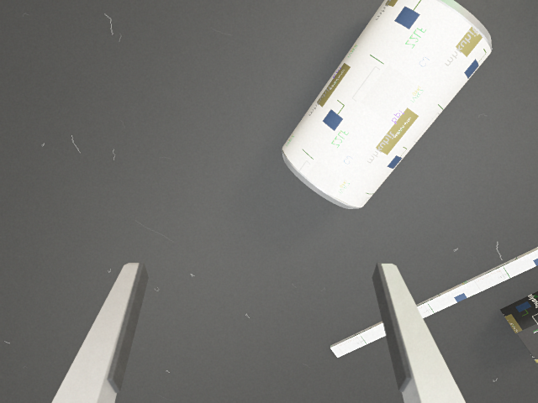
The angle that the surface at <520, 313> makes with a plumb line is 0 deg.
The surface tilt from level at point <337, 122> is 27 deg.
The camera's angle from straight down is 20 deg.
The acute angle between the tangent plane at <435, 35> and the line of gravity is 89 deg.
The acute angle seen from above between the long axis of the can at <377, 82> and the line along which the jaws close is 57 deg.
